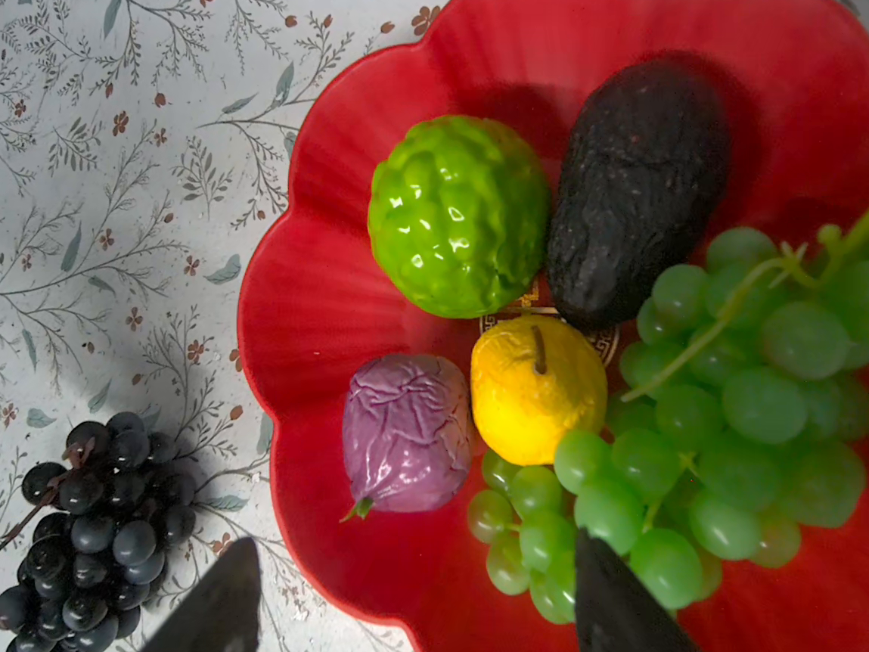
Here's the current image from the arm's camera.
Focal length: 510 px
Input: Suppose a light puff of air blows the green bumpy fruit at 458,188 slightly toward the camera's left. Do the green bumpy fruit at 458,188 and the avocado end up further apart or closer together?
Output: Further apart
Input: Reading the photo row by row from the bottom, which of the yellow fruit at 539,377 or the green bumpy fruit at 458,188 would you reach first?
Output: The yellow fruit
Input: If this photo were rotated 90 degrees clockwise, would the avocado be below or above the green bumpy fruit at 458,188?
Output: Below
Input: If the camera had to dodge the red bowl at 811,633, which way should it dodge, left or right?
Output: Left
